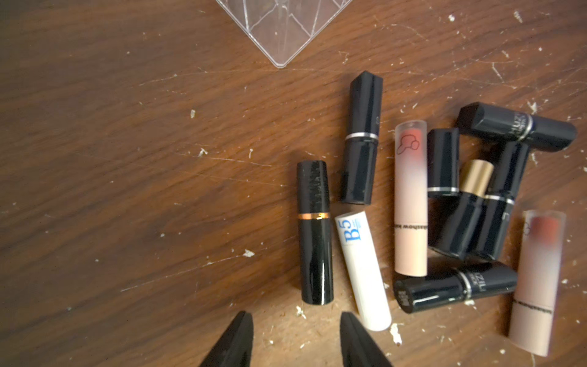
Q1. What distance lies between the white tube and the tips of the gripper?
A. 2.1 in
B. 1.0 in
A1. A

